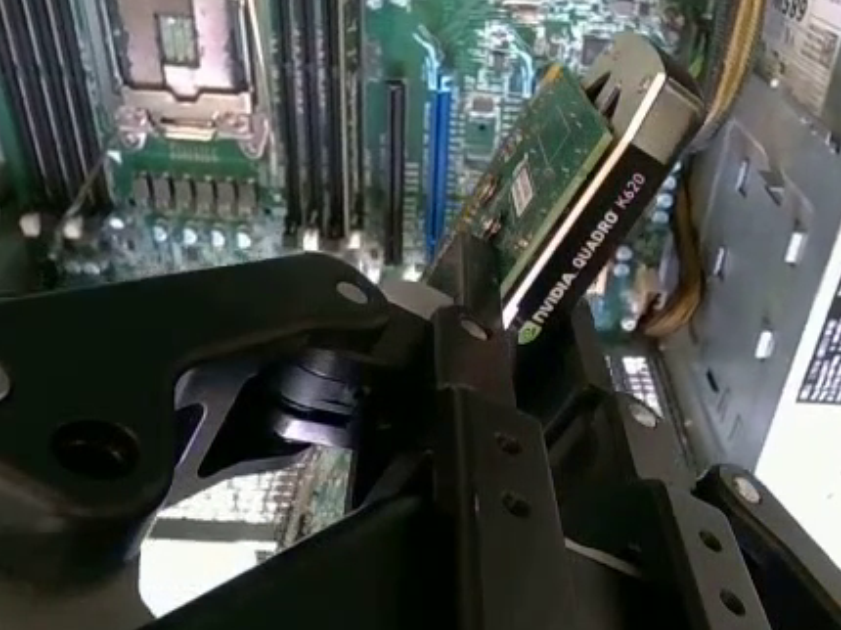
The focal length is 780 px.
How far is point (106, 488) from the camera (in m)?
0.064
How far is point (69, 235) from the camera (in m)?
0.369
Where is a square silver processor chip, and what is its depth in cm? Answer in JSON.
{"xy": [175, 20], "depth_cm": 33.1}
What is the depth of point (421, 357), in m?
0.112
